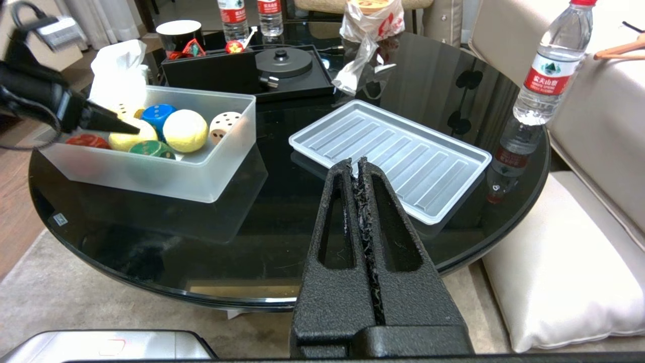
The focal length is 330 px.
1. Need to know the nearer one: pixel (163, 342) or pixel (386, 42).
Pixel (163, 342)
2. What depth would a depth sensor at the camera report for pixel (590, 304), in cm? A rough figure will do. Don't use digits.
Sixty-four centimetres
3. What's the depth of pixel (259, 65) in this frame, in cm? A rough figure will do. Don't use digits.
Seventy-six centimetres
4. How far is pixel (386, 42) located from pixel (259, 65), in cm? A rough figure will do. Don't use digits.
Forty centimetres
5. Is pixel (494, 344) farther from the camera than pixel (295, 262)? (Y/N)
Y
